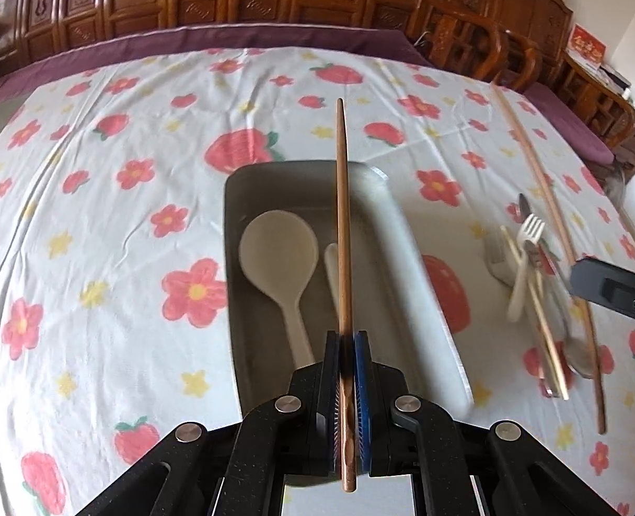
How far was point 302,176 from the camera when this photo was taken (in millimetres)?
243

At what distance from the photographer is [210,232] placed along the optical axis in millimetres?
255

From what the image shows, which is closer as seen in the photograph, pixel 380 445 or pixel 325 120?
pixel 380 445

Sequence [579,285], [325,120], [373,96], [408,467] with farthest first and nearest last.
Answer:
[373,96], [325,120], [579,285], [408,467]

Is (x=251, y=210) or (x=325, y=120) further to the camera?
(x=325, y=120)

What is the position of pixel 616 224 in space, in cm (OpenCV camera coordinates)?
(51.3, -6.1, 37.4)

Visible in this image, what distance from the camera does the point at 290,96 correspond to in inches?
15.27

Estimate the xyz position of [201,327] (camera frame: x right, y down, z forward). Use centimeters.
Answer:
(-8.2, 4.7, 21.1)

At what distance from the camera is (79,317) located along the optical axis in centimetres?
19.7

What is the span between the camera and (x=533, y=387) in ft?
0.688

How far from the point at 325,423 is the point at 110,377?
18.7cm

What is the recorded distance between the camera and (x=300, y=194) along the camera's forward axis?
0.258 meters

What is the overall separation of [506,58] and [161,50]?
0.915 meters

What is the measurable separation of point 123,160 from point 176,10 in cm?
96.4

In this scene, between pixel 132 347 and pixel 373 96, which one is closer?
pixel 132 347

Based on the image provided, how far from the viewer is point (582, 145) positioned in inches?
29.88

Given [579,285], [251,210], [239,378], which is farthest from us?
[251,210]

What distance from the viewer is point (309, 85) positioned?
1.350 ft

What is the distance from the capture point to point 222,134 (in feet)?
1.074

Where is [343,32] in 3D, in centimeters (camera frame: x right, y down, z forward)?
(6.7, -75.6, 88.3)

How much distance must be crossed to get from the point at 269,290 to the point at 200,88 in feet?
1.087

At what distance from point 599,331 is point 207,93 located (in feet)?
1.855

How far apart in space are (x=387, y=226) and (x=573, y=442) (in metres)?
0.261
